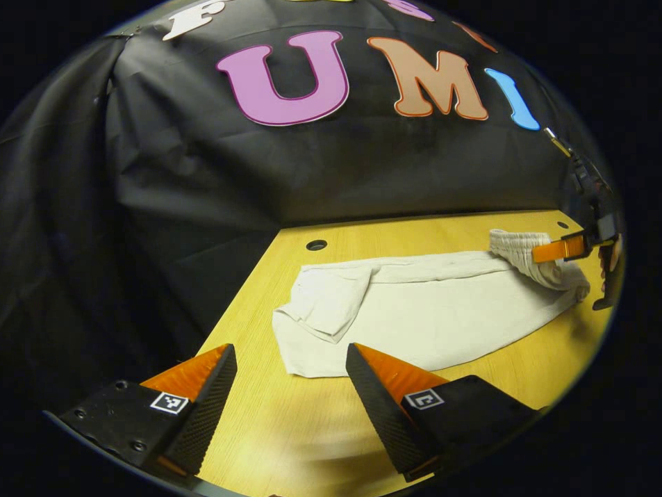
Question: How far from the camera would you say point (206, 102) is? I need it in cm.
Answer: approx. 35.6 centimetres

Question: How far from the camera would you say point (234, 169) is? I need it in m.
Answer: approx. 0.486 metres

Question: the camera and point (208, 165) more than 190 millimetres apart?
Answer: yes

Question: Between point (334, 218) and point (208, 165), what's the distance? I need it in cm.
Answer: approx. 38.1 centimetres

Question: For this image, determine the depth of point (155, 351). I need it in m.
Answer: approx. 0.472 metres

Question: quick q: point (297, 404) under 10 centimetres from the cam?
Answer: no

